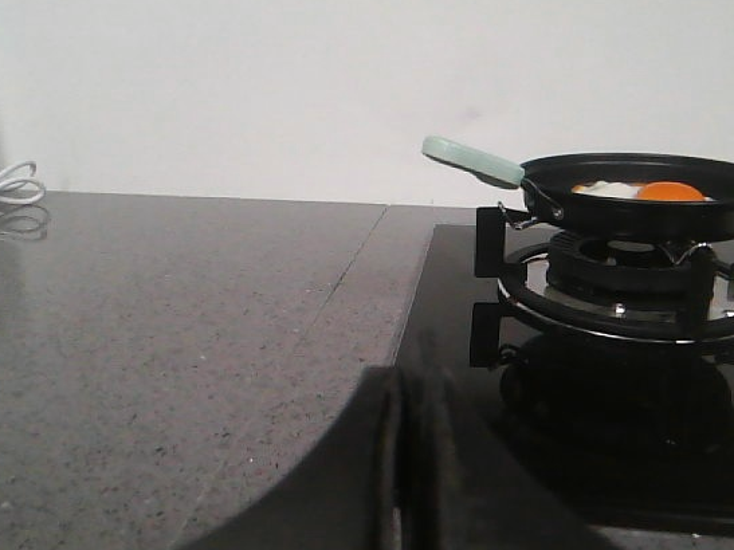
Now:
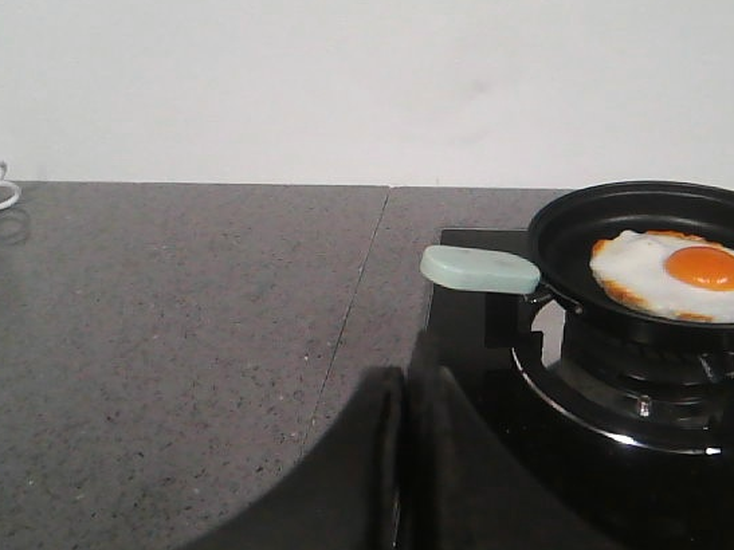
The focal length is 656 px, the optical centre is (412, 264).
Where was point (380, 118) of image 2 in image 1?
[382, 139]
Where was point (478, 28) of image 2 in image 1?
[471, 60]
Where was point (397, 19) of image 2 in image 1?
[402, 50]
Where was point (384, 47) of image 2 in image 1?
[389, 74]
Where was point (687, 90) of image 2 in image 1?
[654, 120]
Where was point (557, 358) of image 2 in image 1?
[540, 287]
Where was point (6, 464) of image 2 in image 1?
[22, 340]
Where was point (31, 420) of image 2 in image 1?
[48, 317]
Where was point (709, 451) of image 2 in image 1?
[678, 342]
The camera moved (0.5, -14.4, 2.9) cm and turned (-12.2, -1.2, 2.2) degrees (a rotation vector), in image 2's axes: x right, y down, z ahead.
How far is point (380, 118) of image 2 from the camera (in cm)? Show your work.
Match in image 1: (382, 139)
Lens distortion: small
Without the rotation = (382, 139) rotated by (12.2, 1.2, -2.2) degrees = (386, -13)
Disparity in y = -13 - 118 = -131 px
Pixels from centre = -13 - 264 = -277 px
Depth = (focal length × move down - pixels from centre × move ahead) / disparity = (656 × (-14.4) - (-277) × 2.9) / (-131) = (-9446.4 - (-803.3)) / (-131) = -8643.1 / (-131) = 66.0 cm
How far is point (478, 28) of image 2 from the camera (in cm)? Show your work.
Match in image 1: (471, 60)
Lens distortion: small
Without the rotation = (471, 60) rotated by (12.2, 1.2, -2.2) degrees = (480, -110)
Disparity in y = -110 - 28 = -138 px
Pixels from centre = -110 - 264 = -374 px
Depth = (focal length × move down - pixels from centre × move ahead) / disparity = (656 × (-14.4) - (-374) × 2.9) / (-138) = (-9446.4 - (-1084.6)) / (-138) = -8361.8 / (-138) = 60.6 cm
